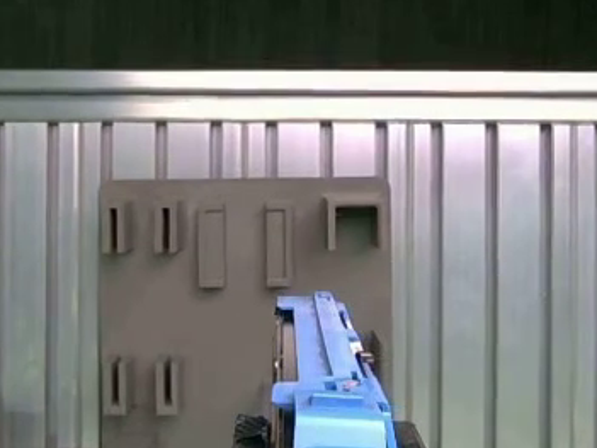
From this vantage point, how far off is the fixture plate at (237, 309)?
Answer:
Approx. 18.9 in.
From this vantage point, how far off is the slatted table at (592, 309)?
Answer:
Approx. 19.6 in.
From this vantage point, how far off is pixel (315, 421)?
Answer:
Approx. 4.9 in.
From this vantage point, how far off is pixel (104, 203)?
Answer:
Approx. 18.0 in.
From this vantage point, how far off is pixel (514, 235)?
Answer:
Approx. 19.4 in.
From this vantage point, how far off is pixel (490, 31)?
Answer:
Approx. 50.6 in.
